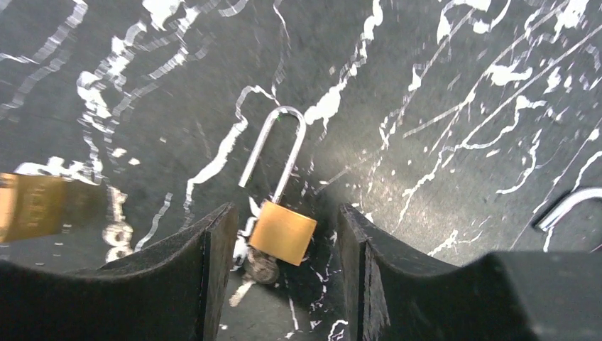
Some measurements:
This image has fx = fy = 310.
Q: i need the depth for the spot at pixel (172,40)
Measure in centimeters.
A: 18.8 centimeters
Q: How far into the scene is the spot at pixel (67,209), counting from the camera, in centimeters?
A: 18.9 centimeters
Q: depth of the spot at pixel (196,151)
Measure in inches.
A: 7.2 inches
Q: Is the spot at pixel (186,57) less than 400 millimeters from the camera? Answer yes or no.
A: yes
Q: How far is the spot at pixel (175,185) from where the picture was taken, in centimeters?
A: 18.3 centimeters
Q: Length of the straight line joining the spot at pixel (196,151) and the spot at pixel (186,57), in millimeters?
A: 58 millimeters
